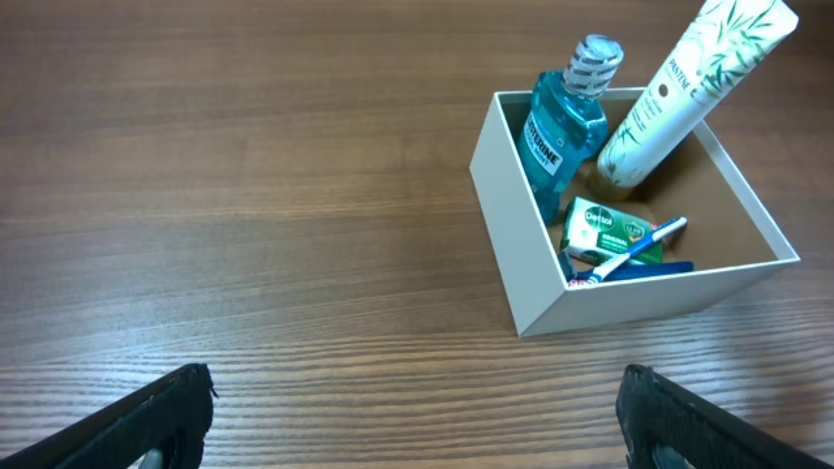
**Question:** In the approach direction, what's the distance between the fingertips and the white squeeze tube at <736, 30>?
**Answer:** 25.3 cm

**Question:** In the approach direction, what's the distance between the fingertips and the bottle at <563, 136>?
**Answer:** 25.4 cm

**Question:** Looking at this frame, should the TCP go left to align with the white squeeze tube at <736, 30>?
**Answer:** no

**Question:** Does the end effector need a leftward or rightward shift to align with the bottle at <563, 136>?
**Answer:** right

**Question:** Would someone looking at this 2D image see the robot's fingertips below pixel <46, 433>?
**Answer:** no

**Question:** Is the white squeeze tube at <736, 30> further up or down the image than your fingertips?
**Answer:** up

